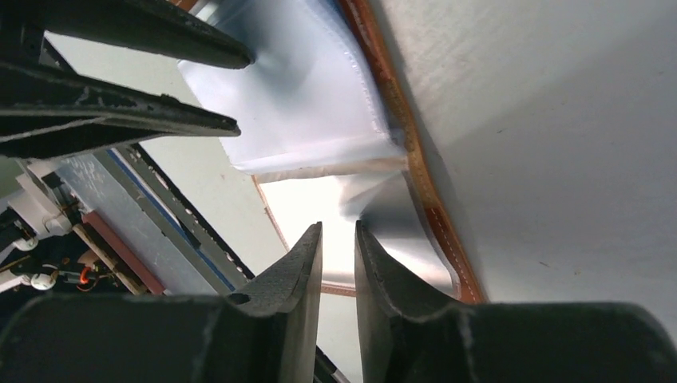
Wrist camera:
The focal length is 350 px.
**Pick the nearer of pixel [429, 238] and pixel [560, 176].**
pixel [560, 176]

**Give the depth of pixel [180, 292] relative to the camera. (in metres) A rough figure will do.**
0.59 m

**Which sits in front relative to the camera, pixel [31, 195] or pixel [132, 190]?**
pixel [132, 190]

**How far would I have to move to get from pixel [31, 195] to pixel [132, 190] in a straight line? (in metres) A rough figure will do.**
0.75 m

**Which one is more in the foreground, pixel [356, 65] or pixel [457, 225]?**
pixel [356, 65]

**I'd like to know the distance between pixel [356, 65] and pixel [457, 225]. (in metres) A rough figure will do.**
0.06 m

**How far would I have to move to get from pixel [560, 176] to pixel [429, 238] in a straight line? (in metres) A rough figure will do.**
0.05 m

